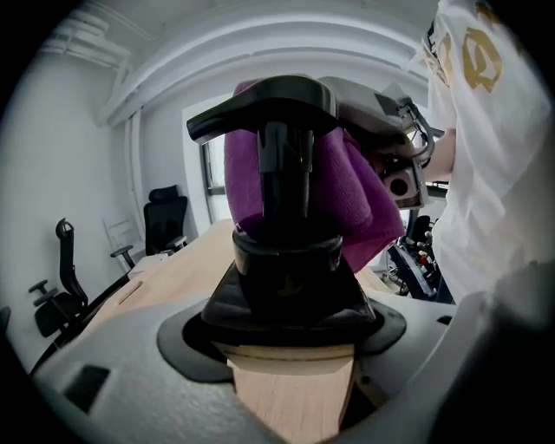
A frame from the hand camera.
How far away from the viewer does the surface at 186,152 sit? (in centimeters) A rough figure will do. I'd estimate 103 centimeters.
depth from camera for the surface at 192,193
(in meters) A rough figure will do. I'd say 1.18 meters.
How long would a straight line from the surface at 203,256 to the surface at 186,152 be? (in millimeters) Approximately 1211 millimeters.
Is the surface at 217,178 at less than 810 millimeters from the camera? Nope.
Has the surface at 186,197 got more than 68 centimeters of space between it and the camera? Yep.
